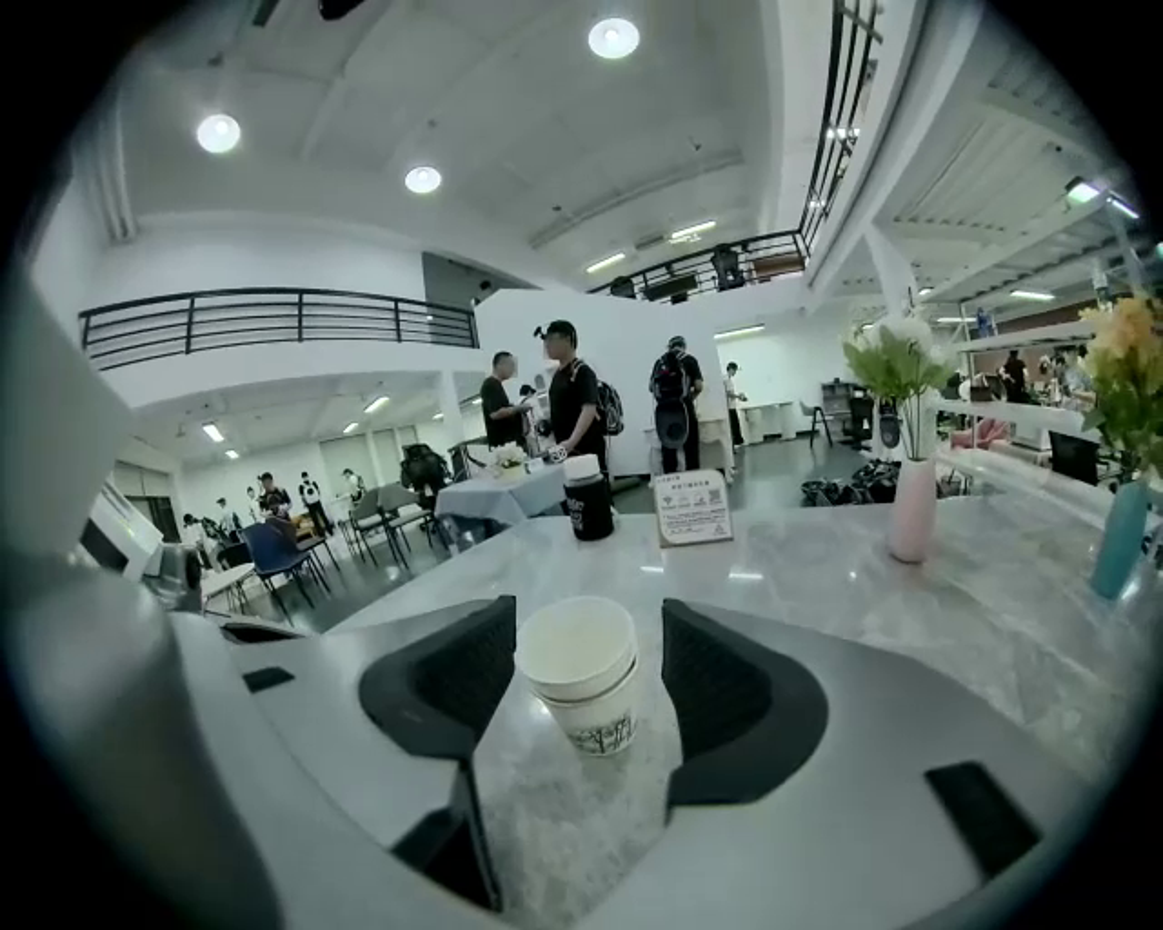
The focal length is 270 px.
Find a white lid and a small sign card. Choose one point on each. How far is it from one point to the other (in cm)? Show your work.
White lid: at (584, 465), depth ~ 51.2 cm
Small sign card: at (693, 505), depth ~ 42.9 cm
Difference in the image plane ~ 19.0 cm
Depth difference = 51.2 - 42.9 = 8.3 cm
Distance = sqrt(difference in the image plane**2 + depth difference**2) = sqrt(19.0**2 + 8.3**2) = 20.7 cm
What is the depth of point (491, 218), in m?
4.24
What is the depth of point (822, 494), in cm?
171.0
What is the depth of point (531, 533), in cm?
62.7
